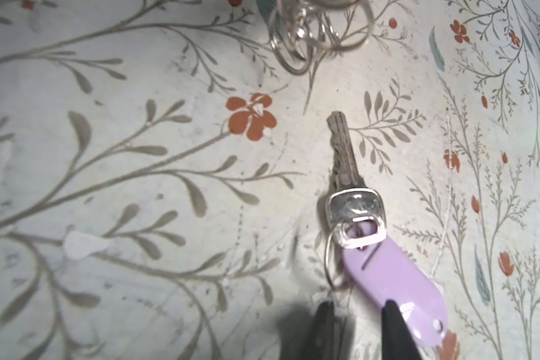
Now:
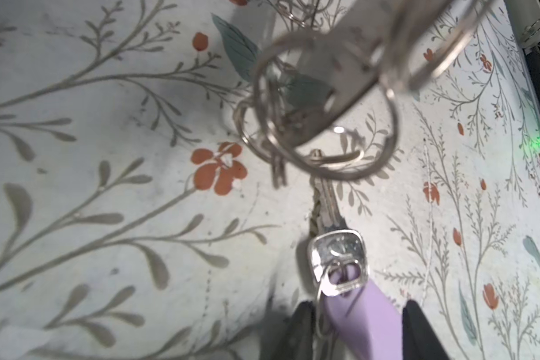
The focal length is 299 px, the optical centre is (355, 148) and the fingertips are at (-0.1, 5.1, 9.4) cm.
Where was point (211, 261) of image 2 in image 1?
[243, 198]
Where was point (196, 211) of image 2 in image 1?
[230, 152]
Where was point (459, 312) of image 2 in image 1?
[474, 274]
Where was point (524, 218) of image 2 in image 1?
out of view
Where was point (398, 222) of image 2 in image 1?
[418, 184]
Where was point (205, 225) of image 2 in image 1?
[239, 165]
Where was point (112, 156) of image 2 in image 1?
[157, 95]
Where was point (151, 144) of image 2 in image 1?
[191, 88]
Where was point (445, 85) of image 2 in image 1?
[471, 57]
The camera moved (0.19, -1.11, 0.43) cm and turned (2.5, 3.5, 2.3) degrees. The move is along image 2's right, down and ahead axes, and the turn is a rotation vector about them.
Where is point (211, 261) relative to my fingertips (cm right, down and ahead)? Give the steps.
Match in image 1: (243, 198)
Lens distortion: small
With the camera's turn undone = (243, 198) rotated by (-2.5, -3.5, -2.3) degrees = (223, 218)
Parallax in y = 218 - 261 = -43 px
Pixels from centre = 218 - 148 = 70 px
Depth = (focal length · move down - pixels from centre · move ahead) / parallax = (299 · (-1.11) - 70 · 0.43) / (-43) = (-331.89 - 30.1) / (-43) = -361.99 / (-43) = 8.4 cm
Right of the camera ≈ -4.1 cm
Down from the camera ≈ 3.0 cm
Offset = (right, down, depth) - fingertips = (-4.1, 3.0, 8.4) - (-0.1, 5.1, 9.4) = (-4.0, -2.1, -1.0) cm
Between the fingers? no
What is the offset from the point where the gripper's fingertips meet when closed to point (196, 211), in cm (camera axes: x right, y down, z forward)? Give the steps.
Match in image 1: (230, 152)
Lens distortion: small
With the camera's turn undone = (230, 152) rotated by (-2.5, -3.5, -2.3) degrees = (208, 171)
Parallax in y = 171 - 211 = -40 px
Pixels from centre = 171 - 148 = 23 px
Depth = (focal length · move down - pixels from centre · move ahead) / parallax = (299 · (-1.11) - 23 · 0.43) / (-40) = (-331.89 - 9.89) / (-40) = -341.78 / (-40) = 8.5 cm
Right of the camera = (x - centre x) · depth / focal length = (196 - 355) · 8.5 / 299 = -4.5 cm
Down from the camera = (y - centre y) · depth / focal length = (211 - 148) · 8.5 / 299 = 1.8 cm
Offset = (right, down, depth) - fingertips = (-4.5, 1.8, 8.5) - (-0.1, 5.1, 9.4) = (-4.4, -3.3, -0.9) cm
Between the fingers? no
